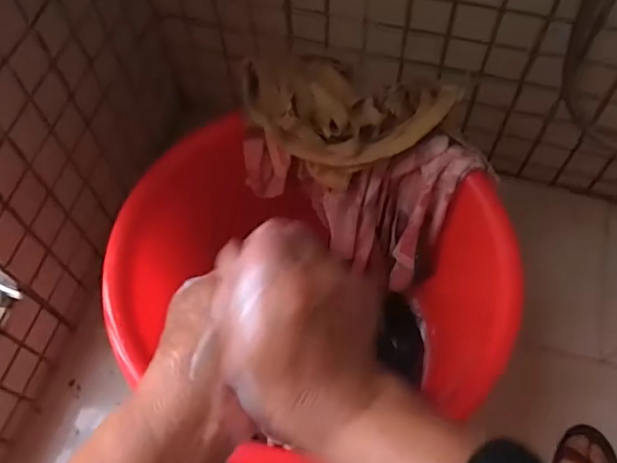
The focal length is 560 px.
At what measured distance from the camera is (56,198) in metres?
0.647

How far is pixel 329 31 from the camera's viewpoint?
0.718 meters

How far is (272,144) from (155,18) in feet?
1.129

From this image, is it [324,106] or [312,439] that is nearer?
[312,439]

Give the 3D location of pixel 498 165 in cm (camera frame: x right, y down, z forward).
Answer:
(28.5, -9.9, 83.9)

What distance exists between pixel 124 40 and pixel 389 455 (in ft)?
2.102

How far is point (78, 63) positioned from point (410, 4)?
383mm

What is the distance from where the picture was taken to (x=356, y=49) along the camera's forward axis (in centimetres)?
73.1

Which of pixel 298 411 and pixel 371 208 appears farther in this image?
pixel 371 208

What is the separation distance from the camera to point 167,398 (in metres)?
0.260

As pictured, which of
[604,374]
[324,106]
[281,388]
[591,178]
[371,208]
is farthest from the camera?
[591,178]

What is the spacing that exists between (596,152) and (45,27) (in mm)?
687

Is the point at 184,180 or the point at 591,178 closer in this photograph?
the point at 184,180

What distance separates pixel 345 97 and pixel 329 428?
31.4 cm

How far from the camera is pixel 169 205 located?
0.511 metres

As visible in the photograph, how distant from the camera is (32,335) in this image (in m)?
0.663

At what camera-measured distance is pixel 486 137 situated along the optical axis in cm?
79.7

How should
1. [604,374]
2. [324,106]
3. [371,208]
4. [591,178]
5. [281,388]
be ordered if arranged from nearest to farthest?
[281,388] < [324,106] < [371,208] < [604,374] < [591,178]

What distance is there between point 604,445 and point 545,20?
0.489 metres

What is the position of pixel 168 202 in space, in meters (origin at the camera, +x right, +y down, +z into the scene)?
(-0.127, -0.026, 0.508)

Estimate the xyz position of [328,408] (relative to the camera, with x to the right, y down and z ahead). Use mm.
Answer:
(9, 81, 256)

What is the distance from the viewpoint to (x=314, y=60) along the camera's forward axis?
0.506 metres

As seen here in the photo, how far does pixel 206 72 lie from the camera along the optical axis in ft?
2.724
